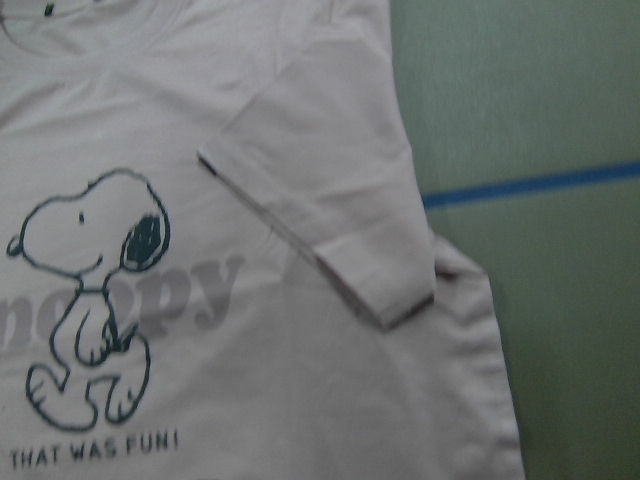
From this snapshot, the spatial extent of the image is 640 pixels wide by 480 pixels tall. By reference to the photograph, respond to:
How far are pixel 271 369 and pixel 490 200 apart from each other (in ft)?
0.531

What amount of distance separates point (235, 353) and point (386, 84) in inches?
7.70

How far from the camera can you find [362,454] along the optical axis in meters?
0.248

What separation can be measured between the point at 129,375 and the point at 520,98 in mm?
295

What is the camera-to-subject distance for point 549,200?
0.267 m

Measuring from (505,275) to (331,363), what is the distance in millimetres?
110

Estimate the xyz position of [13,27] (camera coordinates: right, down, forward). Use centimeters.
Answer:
(-25.1, -17.2, 37.5)

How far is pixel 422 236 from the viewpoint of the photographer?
10.59 inches

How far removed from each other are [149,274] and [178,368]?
64mm

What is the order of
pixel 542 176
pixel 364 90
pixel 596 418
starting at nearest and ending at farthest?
pixel 596 418 → pixel 542 176 → pixel 364 90

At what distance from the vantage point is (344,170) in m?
0.289

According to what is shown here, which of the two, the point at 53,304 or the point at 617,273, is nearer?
the point at 617,273

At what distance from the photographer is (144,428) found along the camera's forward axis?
273 mm

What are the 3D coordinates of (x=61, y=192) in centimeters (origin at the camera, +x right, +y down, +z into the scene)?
(-18.2, -3.2, 32.4)

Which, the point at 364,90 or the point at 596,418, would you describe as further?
the point at 364,90

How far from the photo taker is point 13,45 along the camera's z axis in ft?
1.214

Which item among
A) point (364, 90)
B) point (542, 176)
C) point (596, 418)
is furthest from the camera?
point (364, 90)

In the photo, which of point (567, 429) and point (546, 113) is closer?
point (567, 429)

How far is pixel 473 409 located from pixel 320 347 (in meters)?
0.089

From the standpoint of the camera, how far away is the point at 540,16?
29.7 cm

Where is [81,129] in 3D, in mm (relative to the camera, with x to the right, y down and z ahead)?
(-173, -79, 334)

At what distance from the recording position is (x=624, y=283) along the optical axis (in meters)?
0.248

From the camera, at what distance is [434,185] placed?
28.0 cm
